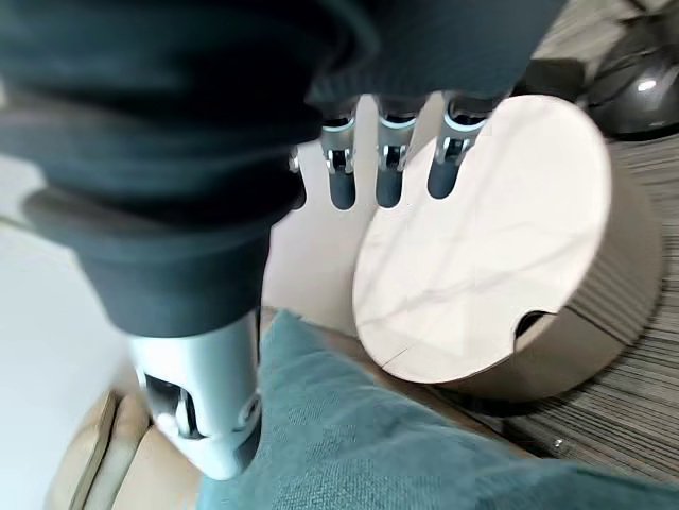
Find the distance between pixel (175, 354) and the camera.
6.7 centimetres.
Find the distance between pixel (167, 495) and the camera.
56.9 centimetres.
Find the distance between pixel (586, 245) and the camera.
43.1 centimetres.
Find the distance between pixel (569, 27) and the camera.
88.8 centimetres.
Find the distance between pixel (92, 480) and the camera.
59.2 centimetres.
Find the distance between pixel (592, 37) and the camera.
81.9 centimetres.
